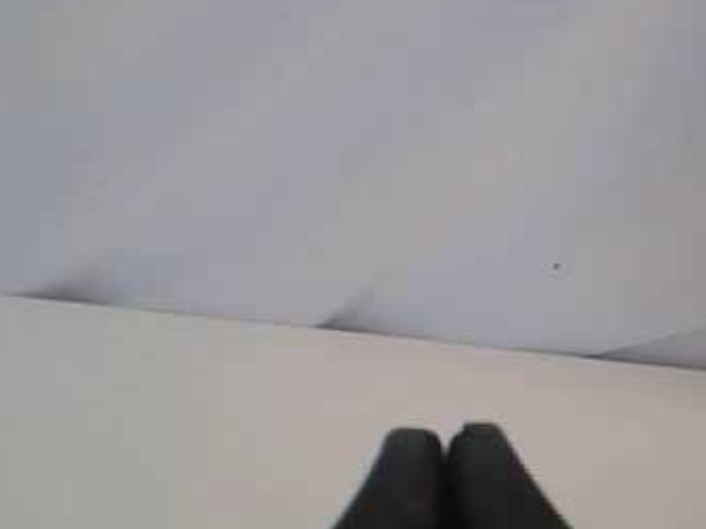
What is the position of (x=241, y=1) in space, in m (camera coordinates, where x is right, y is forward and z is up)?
(-0.065, 0.617, 0.156)

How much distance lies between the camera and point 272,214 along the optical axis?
0.679 m

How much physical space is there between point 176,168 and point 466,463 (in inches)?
22.82

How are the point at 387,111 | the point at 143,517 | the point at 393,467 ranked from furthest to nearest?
the point at 387,111 → the point at 143,517 → the point at 393,467

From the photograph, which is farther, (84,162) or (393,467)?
(84,162)

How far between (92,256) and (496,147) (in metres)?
0.281

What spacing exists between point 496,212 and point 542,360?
0.110 metres

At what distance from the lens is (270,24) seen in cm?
62.1

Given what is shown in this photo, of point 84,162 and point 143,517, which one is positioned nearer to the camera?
point 143,517

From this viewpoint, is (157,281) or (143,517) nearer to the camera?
(143,517)

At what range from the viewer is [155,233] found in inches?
27.38

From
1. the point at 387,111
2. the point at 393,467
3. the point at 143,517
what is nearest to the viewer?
the point at 393,467

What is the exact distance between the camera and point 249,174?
66.8cm

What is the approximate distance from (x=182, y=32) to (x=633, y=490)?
37.4 cm

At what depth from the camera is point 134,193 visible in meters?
0.683

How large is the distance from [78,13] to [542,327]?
356mm

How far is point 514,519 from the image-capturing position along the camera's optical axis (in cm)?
9.6

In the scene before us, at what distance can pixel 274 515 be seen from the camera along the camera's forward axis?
507 mm

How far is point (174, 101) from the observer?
0.651m

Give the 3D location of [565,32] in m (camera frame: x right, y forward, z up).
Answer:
(0.127, 0.608, 0.139)

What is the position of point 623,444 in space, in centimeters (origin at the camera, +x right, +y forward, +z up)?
(15.9, 59.2, -10.5)

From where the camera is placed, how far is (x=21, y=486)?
0.521 meters

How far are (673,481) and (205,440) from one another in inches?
10.16
